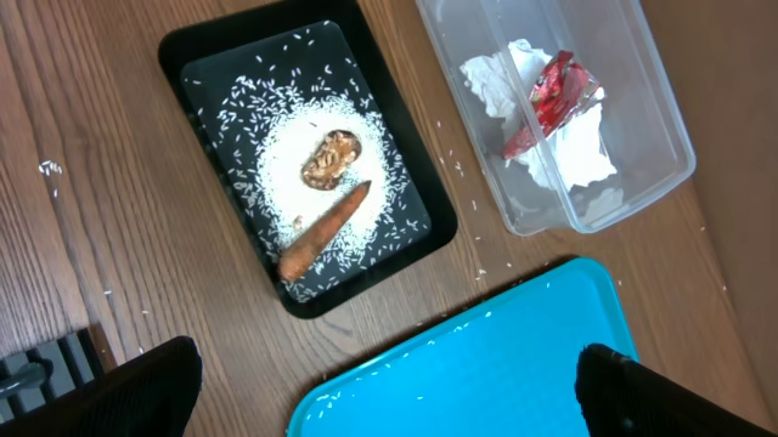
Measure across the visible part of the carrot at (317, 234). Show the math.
Physical size ≈ 11.3 cm
Opposite edges: (282, 278), (357, 186)
Size in the image = √((357 - 282)² + (278 - 186)²) = 119 px
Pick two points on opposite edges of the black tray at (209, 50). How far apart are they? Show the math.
Physical size ≈ 18.8 cm
Opposite edges: (222, 185), (401, 96)
Size in the image = √((401 - 222)² + (185 - 96)²) = 200 px
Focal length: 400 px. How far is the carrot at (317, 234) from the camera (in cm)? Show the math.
Depth = focal length · physical size / size in the image = 400 · 11.3 / 119 = 38.0 cm
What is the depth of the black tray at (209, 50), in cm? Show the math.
Depth = focal length · physical size / size in the image = 400 · 18.8 / 200 = 37.6 cm
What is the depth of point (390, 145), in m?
0.42
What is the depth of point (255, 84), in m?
0.38
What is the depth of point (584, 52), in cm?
48.6
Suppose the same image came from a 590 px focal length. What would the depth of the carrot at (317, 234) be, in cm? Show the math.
Depth = focal length · physical size / size in the image = 590 · 11.3 / 119 = 56.0 cm
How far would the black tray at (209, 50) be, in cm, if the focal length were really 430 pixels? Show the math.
Depth = focal length · physical size / size in the image = 430 · 18.8 / 200 = 40.4 cm
